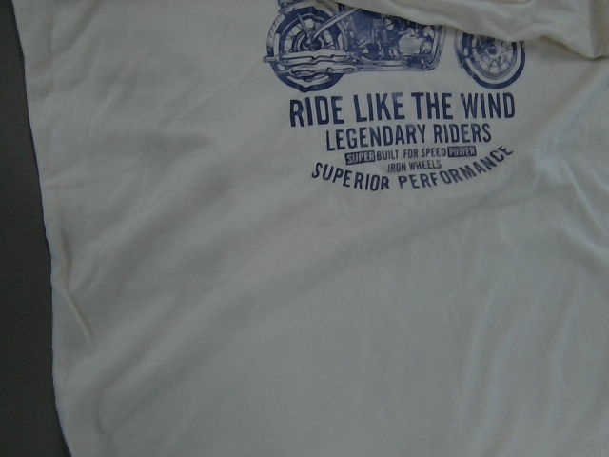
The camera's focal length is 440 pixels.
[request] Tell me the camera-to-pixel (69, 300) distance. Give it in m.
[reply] 0.233 m.
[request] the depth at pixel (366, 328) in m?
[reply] 0.269 m.
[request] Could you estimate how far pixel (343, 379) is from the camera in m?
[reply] 0.266 m.
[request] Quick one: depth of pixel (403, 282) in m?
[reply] 0.275 m.
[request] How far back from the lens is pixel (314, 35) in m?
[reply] 0.257 m.
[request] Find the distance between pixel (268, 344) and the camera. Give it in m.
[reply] 0.258 m.
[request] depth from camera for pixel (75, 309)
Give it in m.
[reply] 0.234 m.
